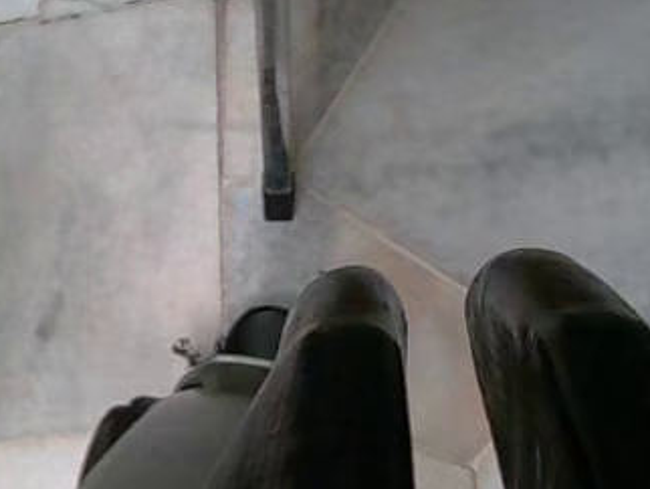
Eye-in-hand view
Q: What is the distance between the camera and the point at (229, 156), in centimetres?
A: 62.8
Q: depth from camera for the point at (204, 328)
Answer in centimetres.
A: 62.5
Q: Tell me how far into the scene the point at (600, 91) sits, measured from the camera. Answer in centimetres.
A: 63.9
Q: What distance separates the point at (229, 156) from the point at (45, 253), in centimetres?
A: 15.9
